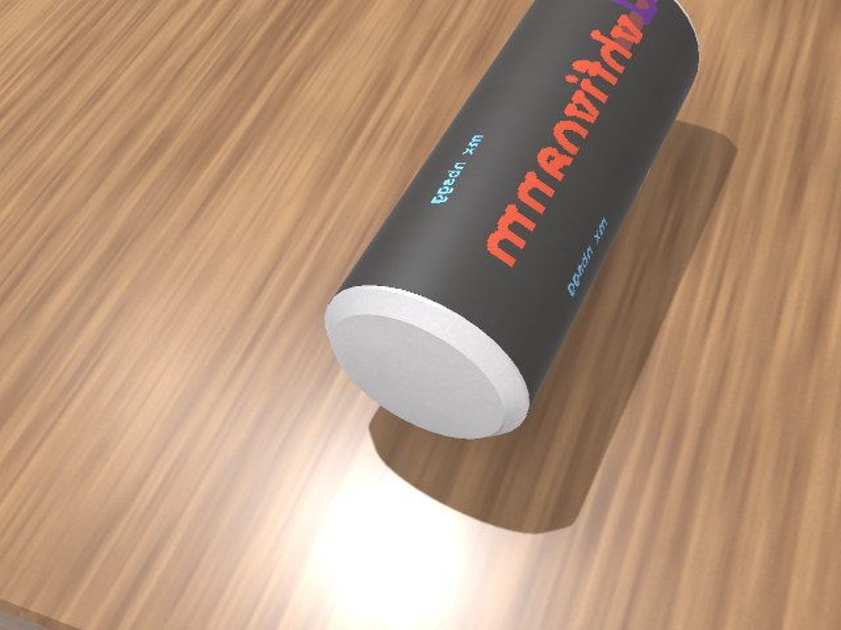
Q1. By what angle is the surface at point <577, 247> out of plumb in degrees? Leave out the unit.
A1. 23

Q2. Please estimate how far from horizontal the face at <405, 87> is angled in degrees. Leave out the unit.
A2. 0

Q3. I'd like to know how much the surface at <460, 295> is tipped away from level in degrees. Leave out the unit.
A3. 24

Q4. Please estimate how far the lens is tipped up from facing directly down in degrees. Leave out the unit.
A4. 41

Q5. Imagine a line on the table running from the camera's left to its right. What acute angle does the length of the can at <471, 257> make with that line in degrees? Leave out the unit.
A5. 63

